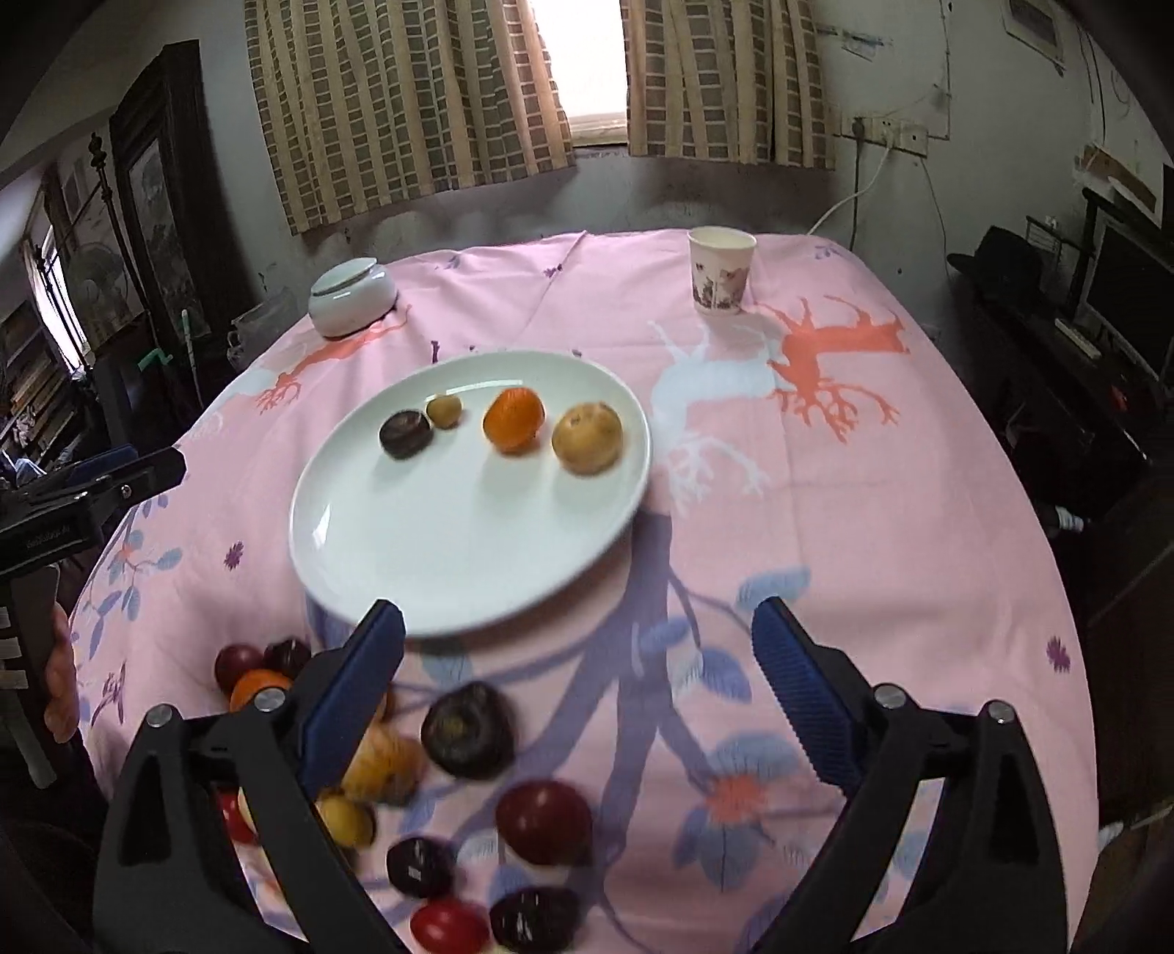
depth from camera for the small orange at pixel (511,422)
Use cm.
about 29.8 centimetres

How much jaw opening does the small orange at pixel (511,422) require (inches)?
about 1.8 inches

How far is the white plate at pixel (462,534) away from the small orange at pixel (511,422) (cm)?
about 8.1 centimetres

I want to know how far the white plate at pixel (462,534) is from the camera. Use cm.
about 27.6 centimetres

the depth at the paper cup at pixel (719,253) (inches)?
about 15.0 inches

